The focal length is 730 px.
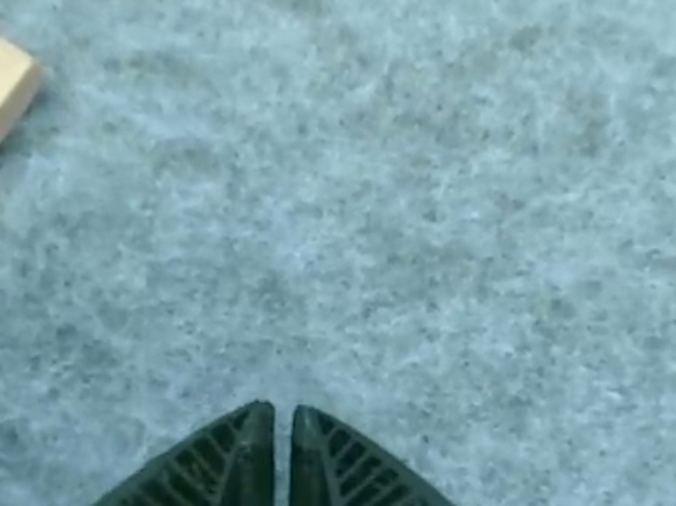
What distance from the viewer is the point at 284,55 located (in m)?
0.14

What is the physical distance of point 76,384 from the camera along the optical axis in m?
0.13

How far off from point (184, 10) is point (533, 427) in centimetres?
10.4

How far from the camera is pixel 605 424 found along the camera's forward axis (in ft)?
0.46

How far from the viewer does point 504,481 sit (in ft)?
0.45

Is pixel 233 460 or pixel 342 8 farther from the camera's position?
pixel 342 8

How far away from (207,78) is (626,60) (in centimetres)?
8.7

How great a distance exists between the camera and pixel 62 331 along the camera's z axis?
127mm

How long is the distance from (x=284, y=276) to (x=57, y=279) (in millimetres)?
41

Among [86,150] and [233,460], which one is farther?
[86,150]

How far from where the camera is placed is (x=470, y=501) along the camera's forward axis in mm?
135

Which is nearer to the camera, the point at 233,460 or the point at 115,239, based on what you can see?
the point at 233,460

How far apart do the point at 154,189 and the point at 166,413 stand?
0.135 ft

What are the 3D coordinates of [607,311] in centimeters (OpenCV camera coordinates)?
(5.3, 1.2, 14.5)

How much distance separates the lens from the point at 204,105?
139 millimetres

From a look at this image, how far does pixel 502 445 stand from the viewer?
137mm

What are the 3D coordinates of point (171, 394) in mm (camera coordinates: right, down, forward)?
(-30, 25, 128)

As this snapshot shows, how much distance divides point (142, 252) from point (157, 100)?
29 millimetres

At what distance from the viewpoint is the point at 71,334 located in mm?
127

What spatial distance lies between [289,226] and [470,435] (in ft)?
0.17

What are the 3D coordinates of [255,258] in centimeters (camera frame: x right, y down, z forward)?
(-1.5, 0.1, 13.5)
